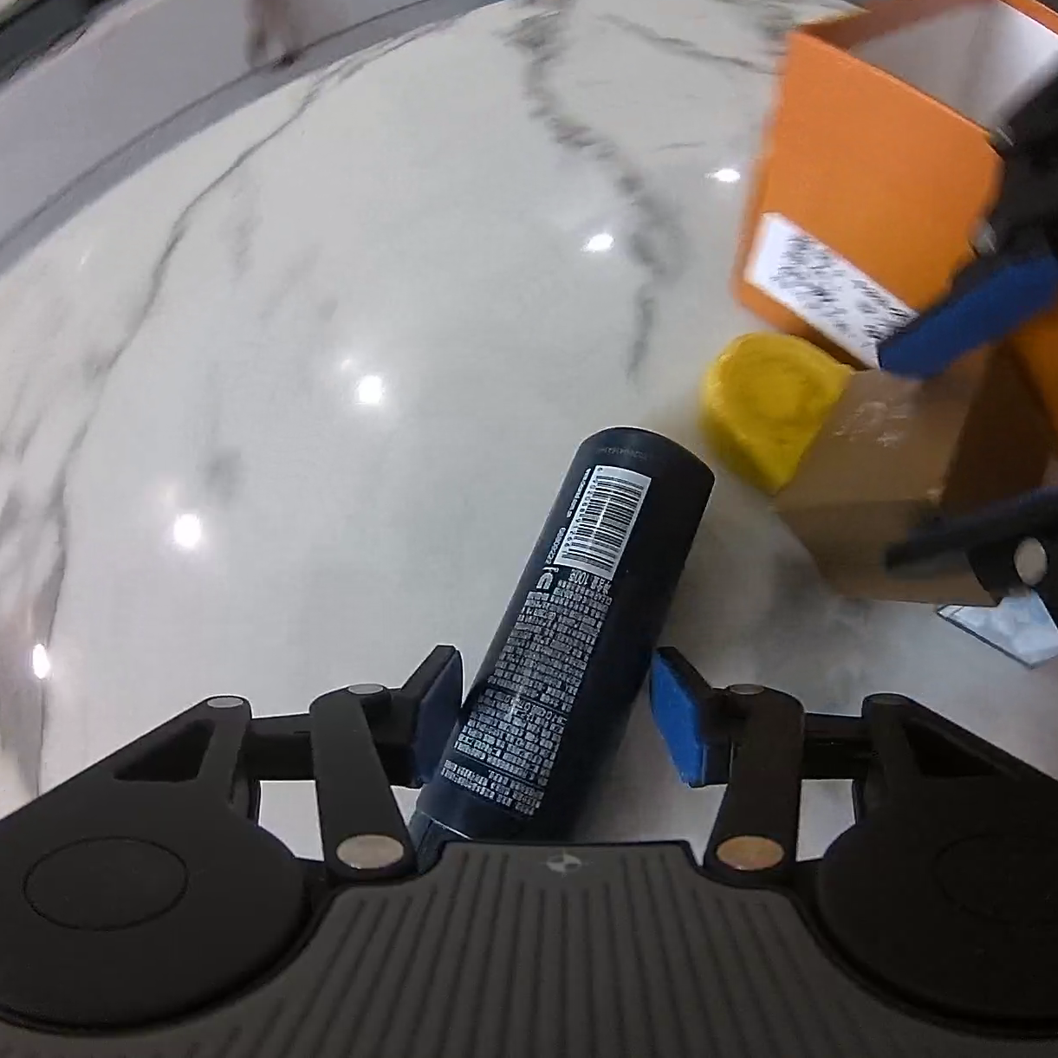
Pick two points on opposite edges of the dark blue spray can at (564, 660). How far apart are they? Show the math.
True span: about 3.6 cm
Opposite edges: (498, 628), (636, 695)
Span in pixels = sqrt((636 - 498)^2 + (695 - 628)^2) = 153 px
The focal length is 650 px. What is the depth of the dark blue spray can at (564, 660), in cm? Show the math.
Distance = focal length * true span / span in pixels = 650 * 3.6 / 153 = 15.3 cm
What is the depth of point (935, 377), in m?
0.145
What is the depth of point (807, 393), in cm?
19.5
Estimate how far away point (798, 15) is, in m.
0.398
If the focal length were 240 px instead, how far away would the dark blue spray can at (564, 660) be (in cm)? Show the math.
Distance = focal length * true span / span in pixels = 240 * 3.6 / 153 = 5.6 cm
